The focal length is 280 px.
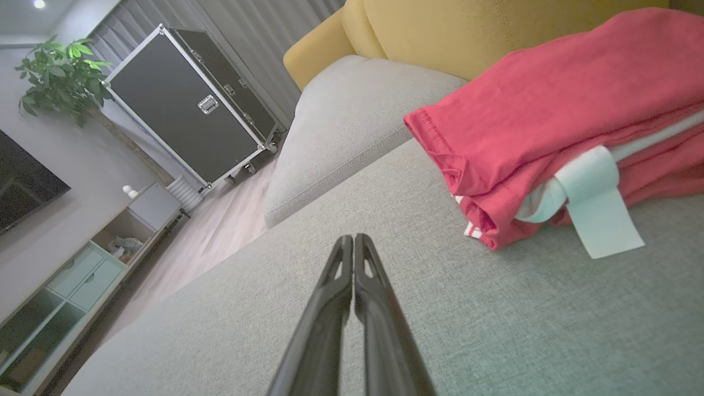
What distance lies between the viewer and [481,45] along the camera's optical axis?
0.525 metres

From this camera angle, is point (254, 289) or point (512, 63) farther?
point (254, 289)

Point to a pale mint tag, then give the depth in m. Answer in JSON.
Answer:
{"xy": [599, 213], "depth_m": 0.144}

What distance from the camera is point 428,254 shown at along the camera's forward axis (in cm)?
19.9

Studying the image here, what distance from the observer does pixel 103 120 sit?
2.723 m

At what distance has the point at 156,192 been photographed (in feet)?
8.714

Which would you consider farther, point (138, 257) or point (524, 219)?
point (138, 257)

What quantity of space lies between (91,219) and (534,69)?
3.205 m

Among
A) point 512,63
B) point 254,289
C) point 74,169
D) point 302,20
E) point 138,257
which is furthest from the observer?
point 302,20

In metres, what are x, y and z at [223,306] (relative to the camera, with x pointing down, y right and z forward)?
(0.124, -0.147, 0.303)

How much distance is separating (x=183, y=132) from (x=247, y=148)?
554mm

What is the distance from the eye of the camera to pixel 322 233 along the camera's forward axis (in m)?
0.307

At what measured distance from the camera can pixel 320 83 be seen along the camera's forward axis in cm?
179.1

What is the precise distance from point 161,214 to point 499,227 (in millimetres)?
3062

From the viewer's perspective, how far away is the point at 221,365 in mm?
227

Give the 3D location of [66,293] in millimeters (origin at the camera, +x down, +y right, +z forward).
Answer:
(585, -1779, 1587)

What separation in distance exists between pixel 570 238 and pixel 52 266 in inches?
114.90

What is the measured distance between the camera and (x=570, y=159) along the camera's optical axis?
14.4 centimetres
